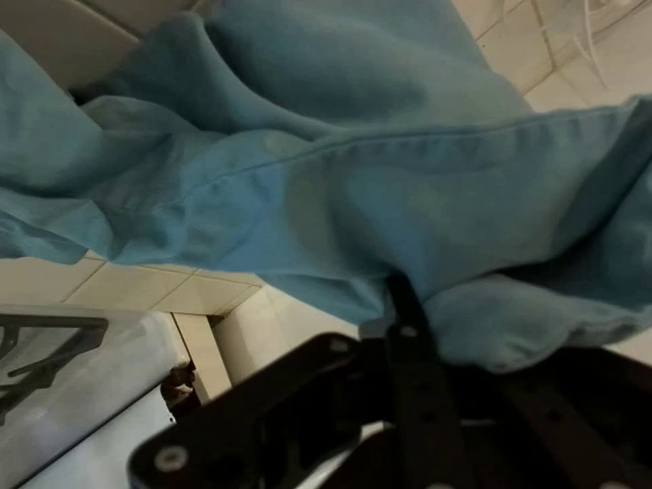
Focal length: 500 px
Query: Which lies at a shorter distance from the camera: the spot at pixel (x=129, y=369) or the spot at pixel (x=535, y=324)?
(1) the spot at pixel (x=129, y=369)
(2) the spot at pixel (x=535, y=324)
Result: (2)
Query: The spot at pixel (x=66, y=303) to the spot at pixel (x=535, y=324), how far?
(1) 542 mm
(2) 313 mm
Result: (1)
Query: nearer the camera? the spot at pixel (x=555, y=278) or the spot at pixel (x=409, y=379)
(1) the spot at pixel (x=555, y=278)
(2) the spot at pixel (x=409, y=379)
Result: (2)
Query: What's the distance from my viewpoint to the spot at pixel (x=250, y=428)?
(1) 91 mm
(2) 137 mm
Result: (1)
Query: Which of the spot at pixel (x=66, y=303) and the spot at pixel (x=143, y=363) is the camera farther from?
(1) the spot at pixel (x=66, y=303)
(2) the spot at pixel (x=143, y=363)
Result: (2)
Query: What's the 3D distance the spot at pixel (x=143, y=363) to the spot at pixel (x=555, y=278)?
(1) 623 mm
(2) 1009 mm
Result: (1)
